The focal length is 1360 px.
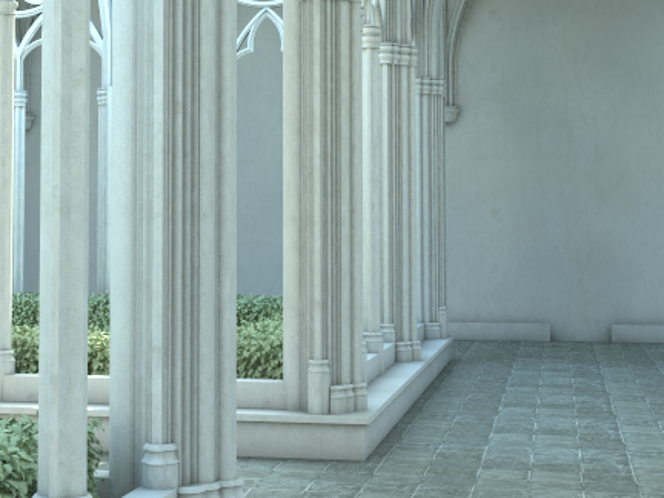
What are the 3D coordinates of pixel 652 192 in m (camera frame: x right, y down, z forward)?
(5.45, -0.97, 23.53)

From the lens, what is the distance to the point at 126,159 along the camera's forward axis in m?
7.01

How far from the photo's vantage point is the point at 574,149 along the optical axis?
23730mm

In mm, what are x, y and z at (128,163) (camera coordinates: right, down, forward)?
(-1056, -442, 7009)

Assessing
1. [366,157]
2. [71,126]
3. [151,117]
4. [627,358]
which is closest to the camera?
[71,126]

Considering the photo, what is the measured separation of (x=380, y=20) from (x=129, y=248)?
9.25m

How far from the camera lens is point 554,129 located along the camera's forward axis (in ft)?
78.1

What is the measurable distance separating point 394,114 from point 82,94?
420 inches

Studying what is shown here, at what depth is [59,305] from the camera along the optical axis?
5.38 meters

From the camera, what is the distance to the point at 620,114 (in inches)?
929

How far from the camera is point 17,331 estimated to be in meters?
13.0

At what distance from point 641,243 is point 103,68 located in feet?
31.5

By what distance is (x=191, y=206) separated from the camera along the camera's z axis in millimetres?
6921

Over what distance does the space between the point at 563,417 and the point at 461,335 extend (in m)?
9.95

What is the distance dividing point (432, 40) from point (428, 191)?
216 cm

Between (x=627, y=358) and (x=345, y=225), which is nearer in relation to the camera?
(x=345, y=225)

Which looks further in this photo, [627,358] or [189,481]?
[627,358]

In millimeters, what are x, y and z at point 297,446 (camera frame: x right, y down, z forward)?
(-289, 1614, 11327)

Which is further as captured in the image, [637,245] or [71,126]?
[637,245]

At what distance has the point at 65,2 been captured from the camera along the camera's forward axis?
538 cm

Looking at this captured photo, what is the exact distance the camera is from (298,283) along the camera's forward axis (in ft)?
37.9

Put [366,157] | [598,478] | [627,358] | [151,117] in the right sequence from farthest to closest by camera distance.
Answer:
1. [627,358]
2. [366,157]
3. [598,478]
4. [151,117]

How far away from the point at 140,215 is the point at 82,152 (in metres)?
1.50
